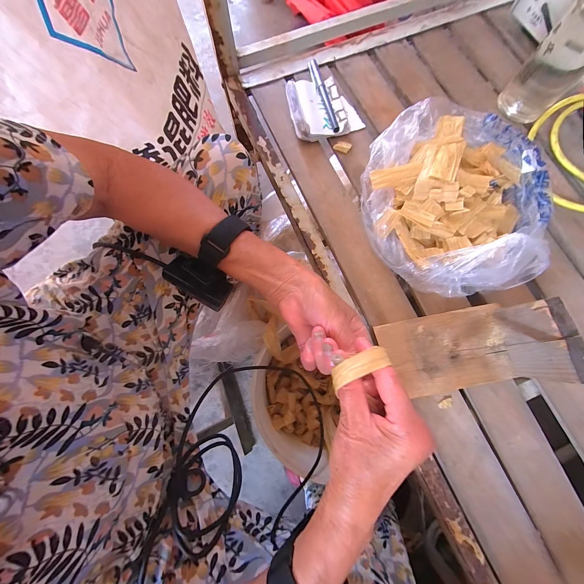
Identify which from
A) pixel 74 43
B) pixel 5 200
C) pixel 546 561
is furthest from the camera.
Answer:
pixel 546 561

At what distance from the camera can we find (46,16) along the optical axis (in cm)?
20.9

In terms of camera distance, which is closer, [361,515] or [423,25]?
[361,515]

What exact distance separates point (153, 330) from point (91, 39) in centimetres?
28.7

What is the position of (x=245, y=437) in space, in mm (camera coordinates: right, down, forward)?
(-108, 341, 610)

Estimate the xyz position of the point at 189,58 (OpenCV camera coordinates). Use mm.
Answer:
(-143, -326, 363)

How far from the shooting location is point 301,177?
0.376 metres

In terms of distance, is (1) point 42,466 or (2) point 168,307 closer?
(1) point 42,466

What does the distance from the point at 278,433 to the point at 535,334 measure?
39.1 cm

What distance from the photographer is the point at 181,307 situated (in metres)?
0.308

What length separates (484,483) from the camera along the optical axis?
28.5 centimetres

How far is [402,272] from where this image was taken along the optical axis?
0.330m

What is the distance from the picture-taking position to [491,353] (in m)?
0.298

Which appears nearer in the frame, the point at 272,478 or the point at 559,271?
the point at 559,271

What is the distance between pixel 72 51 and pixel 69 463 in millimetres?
347

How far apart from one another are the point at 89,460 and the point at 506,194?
568 mm

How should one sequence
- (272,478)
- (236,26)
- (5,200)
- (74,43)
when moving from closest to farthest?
(5,200) < (74,43) < (272,478) < (236,26)

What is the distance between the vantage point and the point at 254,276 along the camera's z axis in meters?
0.263

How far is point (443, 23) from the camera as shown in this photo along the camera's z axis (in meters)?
0.451

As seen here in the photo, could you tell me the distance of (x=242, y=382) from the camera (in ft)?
2.133

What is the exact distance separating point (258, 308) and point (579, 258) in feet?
1.619

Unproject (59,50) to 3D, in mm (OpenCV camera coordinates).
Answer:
(-199, -207, 222)

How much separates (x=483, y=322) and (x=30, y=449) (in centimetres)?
43.2
